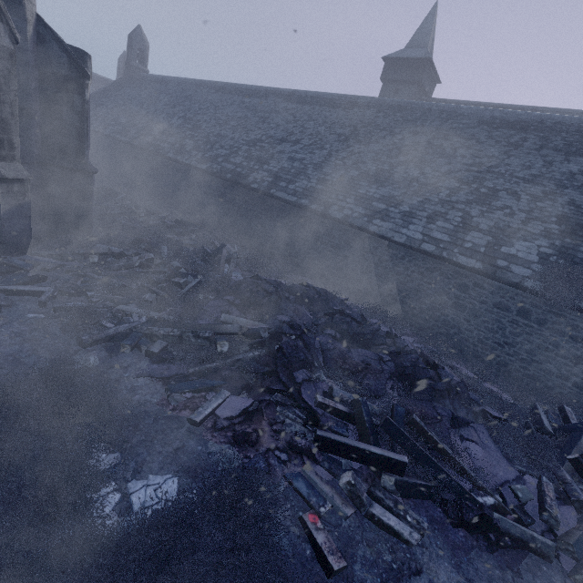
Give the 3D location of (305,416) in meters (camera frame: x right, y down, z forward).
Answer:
(0.25, 2.22, 5.17)

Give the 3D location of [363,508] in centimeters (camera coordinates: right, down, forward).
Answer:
(97, 296, 397)

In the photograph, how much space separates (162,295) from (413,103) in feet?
52.5

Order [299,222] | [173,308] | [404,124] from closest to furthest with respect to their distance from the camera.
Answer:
1. [173,308]
2. [299,222]
3. [404,124]

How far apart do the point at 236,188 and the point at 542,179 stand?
1271 cm

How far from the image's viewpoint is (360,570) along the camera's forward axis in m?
3.39

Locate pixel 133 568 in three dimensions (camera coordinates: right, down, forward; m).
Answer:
(-1.42, 2.49, 2.62)

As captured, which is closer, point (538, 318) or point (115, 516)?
point (115, 516)

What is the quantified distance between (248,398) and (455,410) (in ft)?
14.1

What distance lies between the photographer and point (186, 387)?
504 cm

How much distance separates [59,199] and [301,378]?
9341mm

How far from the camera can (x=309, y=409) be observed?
5.00 m

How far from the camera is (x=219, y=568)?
2869 mm

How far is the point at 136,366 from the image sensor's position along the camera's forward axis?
17.4ft

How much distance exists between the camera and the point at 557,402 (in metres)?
8.02

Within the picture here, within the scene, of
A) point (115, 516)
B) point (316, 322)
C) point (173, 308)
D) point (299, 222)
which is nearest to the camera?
point (115, 516)

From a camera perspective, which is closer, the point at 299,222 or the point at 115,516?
the point at 115,516

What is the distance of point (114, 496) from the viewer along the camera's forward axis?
133 inches

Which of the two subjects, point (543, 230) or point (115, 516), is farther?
point (543, 230)

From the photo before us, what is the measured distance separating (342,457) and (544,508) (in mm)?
3146

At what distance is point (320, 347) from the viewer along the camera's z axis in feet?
22.4

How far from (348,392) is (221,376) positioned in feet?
8.25

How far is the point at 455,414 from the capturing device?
5.95 metres
